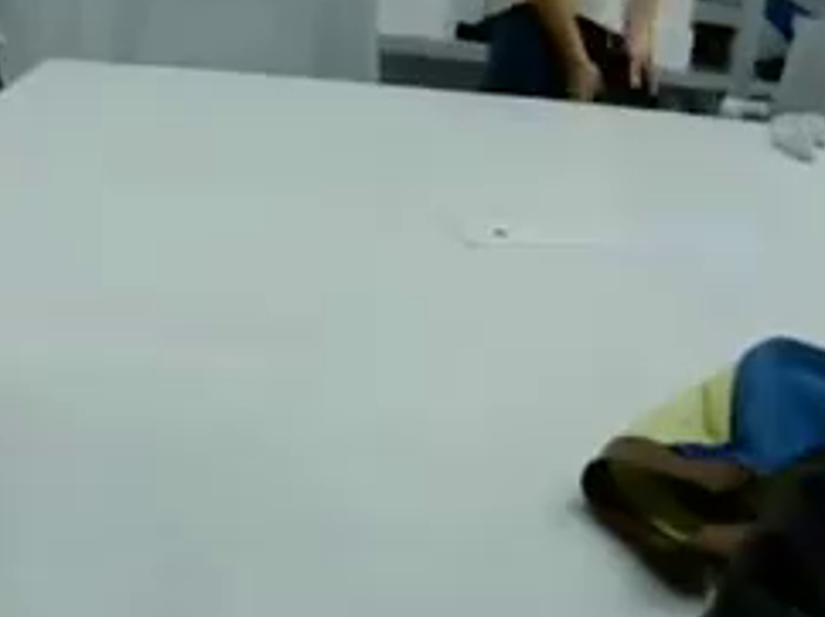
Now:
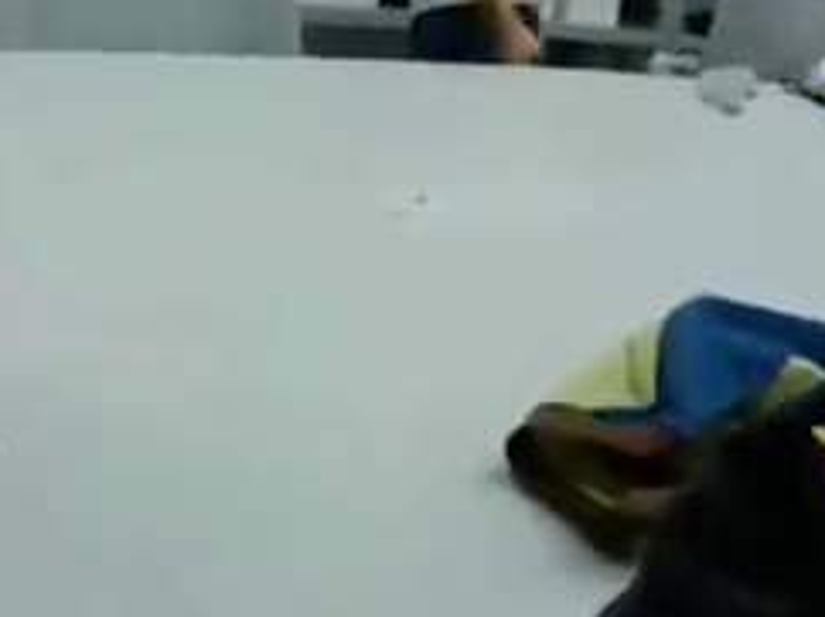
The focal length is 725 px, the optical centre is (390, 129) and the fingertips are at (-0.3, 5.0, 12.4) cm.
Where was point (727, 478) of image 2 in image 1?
[801, 517]
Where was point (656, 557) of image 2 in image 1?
[730, 594]
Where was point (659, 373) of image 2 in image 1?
[734, 413]
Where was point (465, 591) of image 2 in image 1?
out of view
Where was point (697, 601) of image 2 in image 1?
out of view
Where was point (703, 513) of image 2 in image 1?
[776, 549]
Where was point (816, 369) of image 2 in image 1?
out of view
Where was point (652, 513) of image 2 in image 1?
[725, 550]
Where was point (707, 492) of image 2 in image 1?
[781, 531]
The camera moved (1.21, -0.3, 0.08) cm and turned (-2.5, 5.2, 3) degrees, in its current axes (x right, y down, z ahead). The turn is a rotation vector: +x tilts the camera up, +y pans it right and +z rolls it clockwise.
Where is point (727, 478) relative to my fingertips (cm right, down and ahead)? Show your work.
Match in image 1: (801, 517)
Lens distortion: too large to triangulate
Depth by eye ≈ 17.3 cm
Right of the camera ≈ 9.6 cm
Down from the camera ≈ 10.0 cm
From the fingertips = (right, down, depth) − fingertips = (9.6, 10.0, 17.3) − (-0.3, 5.0, 12.4) = (9.9, 5.0, 4.9) cm
Is that point where the fingertips would close? no
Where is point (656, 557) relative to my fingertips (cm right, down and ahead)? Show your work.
Match in image 1: (730, 594)
Lens distortion: too large to triangulate
Depth by eye ≈ 16.0 cm
Right of the camera ≈ 7.1 cm
Down from the camera ≈ 11.5 cm
From the fingertips = (right, down, depth) − fingertips = (7.1, 11.5, 16.0) − (-0.3, 5.0, 12.4) = (7.4, 6.5, 3.6) cm
Is that point where the fingertips would close? no
